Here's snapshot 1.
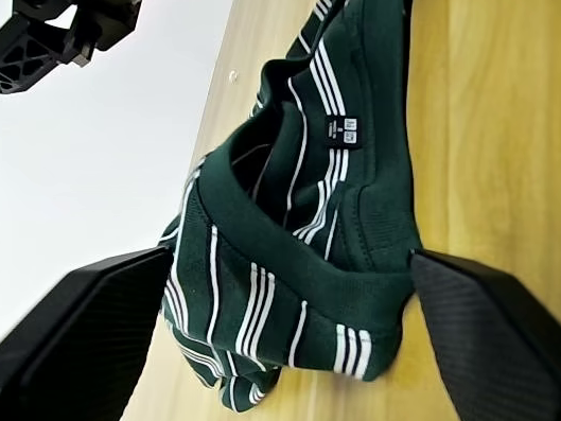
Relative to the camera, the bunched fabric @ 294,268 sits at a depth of 12.2 cm.
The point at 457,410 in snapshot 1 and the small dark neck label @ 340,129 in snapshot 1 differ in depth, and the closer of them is the point at 457,410 in snapshot 1.
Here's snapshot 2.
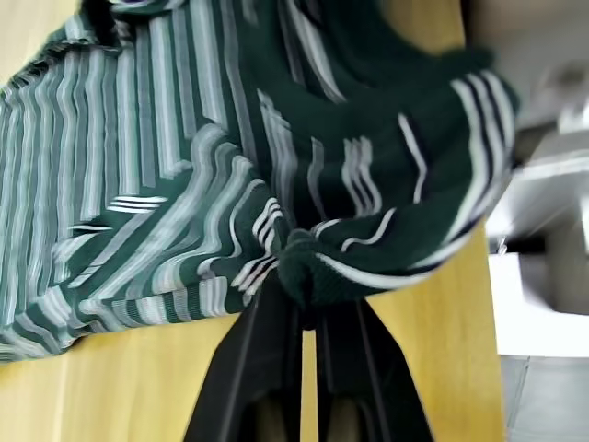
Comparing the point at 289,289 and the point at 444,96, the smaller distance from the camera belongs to the point at 289,289.
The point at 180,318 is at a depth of 13.6 cm.
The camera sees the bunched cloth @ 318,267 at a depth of 6.8 cm.
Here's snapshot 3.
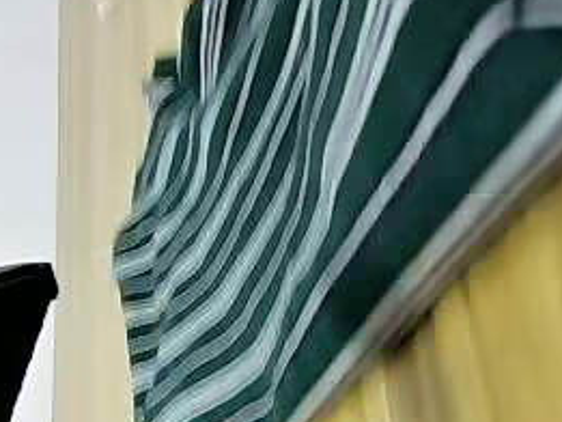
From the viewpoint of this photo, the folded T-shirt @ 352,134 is 15.8 cm away.
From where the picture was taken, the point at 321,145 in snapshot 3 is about 17.5 cm away.
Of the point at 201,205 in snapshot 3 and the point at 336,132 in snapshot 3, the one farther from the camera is the point at 201,205 in snapshot 3.
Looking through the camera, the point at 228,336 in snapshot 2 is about 6.5 cm away.
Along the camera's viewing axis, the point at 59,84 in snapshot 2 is 24.6 cm out.
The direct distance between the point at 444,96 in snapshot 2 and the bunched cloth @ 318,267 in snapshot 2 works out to 8.3 cm.
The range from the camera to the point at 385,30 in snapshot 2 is 12.0 cm.
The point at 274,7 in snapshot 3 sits 22.8 cm from the camera.
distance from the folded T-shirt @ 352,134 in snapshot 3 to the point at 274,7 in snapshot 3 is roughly 8.9 cm
